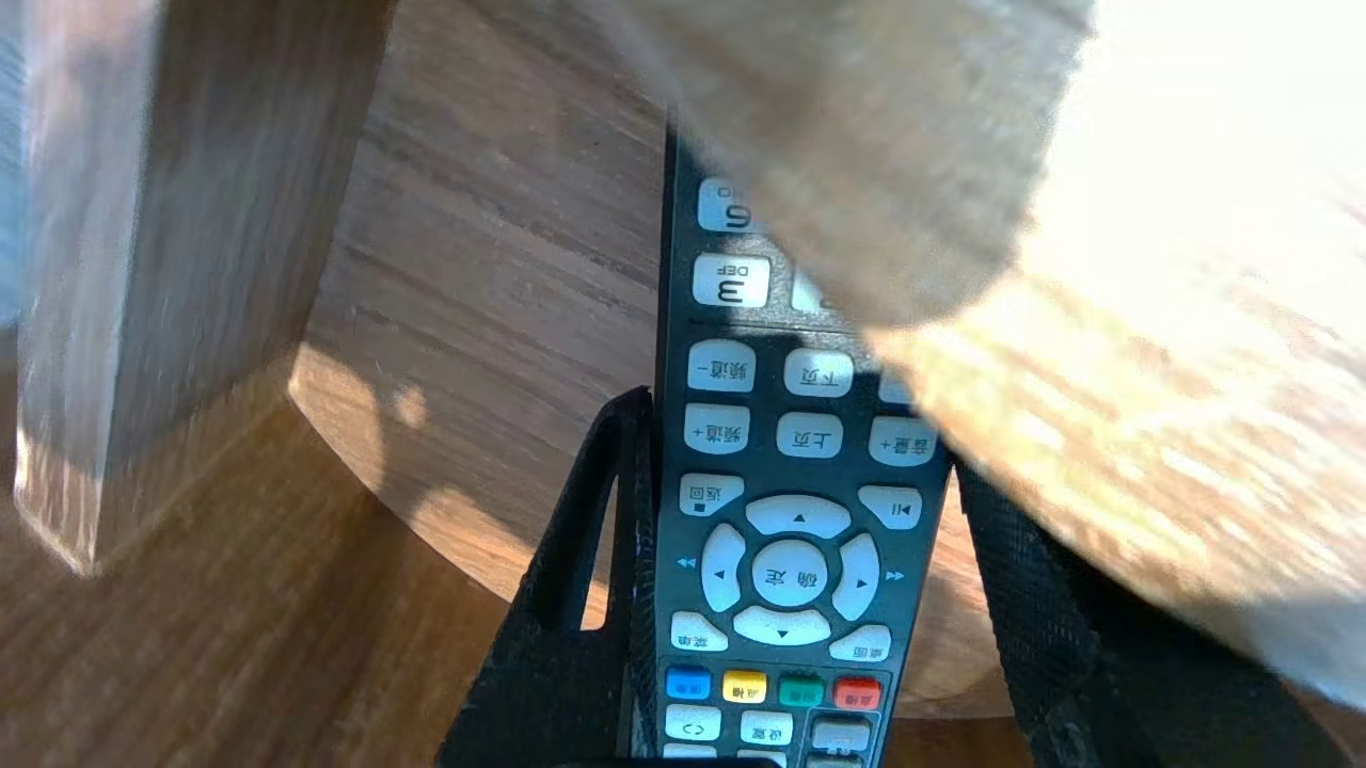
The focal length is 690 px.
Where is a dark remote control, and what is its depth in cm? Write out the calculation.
Position in the image: (795, 512)
Opposite edges: (660, 451), (946, 454)
Size in pixels = sqrt((946 - 660)**2 + (454 - 451)**2) = 286 px
True size ~ 4.3 cm
Depth = focal length * true size / size in pixels = 690 * 4.3 / 286 = 10.4 cm
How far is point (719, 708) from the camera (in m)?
0.118
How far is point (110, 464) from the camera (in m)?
0.115
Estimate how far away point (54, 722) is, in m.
0.118
